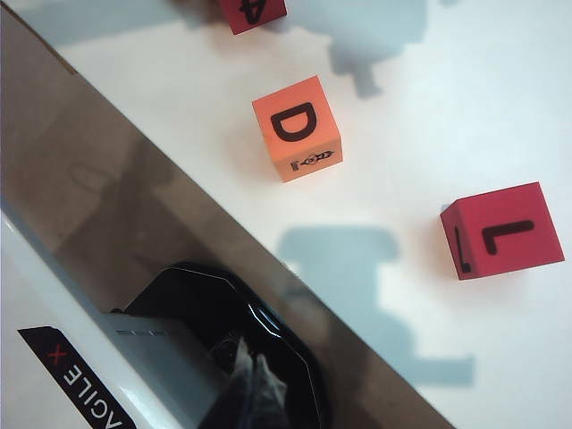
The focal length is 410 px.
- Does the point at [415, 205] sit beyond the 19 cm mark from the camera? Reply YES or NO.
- YES
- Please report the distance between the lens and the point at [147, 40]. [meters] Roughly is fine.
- Around 0.38 m
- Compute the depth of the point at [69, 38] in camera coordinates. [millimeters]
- Around 389 mm
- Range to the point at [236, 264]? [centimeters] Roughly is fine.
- Around 112 cm
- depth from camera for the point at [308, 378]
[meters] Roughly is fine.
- Around 0.92 m
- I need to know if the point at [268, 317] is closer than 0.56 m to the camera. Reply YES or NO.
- NO
